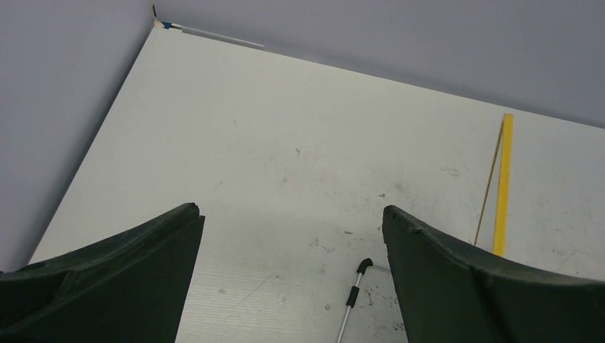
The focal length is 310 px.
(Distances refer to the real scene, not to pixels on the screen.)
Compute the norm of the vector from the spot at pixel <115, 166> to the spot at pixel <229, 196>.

0.168 m

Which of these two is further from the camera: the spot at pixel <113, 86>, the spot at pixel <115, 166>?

the spot at pixel <113, 86>

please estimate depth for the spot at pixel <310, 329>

0.384 m

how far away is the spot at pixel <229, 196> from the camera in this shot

0.451 m

